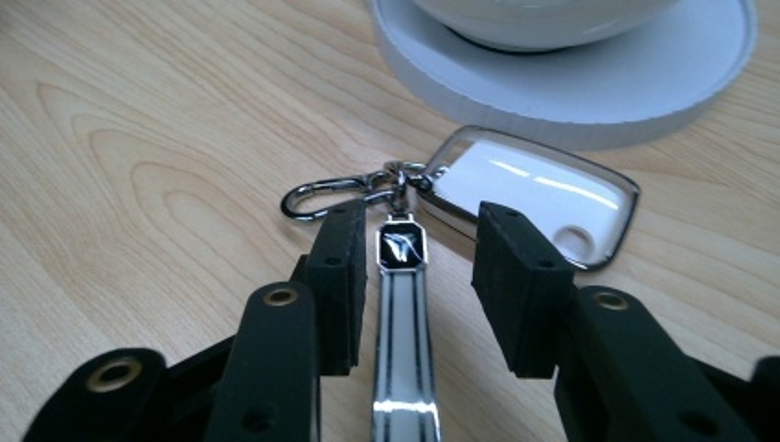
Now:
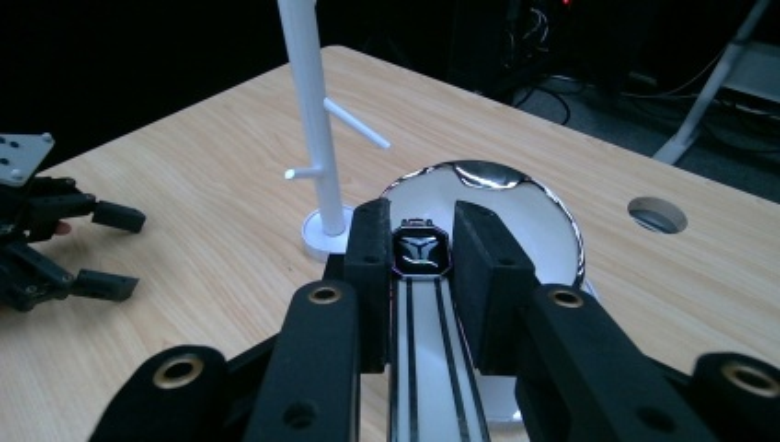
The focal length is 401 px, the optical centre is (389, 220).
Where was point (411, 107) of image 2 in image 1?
out of view
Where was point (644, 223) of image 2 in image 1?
out of view
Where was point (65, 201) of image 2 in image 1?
out of view
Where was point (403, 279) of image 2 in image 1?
moved
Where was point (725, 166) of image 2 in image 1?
out of view
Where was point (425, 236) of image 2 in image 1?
moved
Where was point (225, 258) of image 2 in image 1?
out of view
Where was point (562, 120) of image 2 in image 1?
out of view
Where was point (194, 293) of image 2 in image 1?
[83, 22]
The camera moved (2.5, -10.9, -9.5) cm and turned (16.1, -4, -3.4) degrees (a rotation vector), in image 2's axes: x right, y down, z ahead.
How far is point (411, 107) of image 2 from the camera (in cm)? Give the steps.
In image 1: out of view, so can't triangulate
Depth by eye ≈ 52.1 cm
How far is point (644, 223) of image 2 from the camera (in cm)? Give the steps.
In image 1: out of view, so can't triangulate
Depth by eye ≈ 37.7 cm
